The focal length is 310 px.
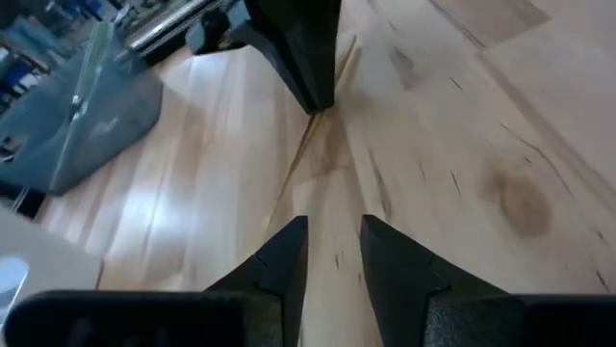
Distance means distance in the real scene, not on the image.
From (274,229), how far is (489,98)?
0.140 m

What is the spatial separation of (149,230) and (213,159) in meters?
0.077

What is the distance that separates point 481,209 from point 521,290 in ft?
0.117

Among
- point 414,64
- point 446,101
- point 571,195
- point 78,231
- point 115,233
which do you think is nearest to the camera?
point 571,195

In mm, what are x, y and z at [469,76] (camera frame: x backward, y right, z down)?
(-180, 92, -58)

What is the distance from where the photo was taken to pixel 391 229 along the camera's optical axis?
3.62 inches

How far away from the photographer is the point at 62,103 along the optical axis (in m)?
0.413

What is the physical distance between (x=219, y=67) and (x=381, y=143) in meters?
0.253

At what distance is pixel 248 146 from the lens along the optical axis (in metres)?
0.248

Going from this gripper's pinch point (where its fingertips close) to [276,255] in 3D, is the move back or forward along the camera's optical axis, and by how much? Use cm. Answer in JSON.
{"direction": "back", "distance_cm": 3.7}

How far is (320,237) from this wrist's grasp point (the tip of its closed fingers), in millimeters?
62

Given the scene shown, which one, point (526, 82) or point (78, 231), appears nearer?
point (526, 82)

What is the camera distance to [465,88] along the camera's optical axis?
0.177m

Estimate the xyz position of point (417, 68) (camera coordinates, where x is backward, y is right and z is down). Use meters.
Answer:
(-0.204, 0.070, -0.071)

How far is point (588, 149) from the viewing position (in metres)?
0.129

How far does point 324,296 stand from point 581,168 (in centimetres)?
12.3

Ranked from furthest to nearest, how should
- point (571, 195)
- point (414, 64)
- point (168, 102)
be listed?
point (168, 102) → point (414, 64) → point (571, 195)

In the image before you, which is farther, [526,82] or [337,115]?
[337,115]

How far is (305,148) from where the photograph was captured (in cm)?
21.5

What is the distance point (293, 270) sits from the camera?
6.8 centimetres

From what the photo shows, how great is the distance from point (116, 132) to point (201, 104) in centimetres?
11.0

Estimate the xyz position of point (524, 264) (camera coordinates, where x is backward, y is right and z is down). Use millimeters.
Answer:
(-118, 82, 33)

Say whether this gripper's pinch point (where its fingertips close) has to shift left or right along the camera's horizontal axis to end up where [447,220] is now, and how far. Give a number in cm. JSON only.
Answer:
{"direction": "right", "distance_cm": 5.2}

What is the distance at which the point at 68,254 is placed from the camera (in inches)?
9.18

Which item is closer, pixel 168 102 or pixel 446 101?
pixel 446 101

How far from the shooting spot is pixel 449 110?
0.570 ft

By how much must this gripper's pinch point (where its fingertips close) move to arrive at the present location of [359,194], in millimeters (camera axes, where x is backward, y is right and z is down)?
(-63, 17, -10)
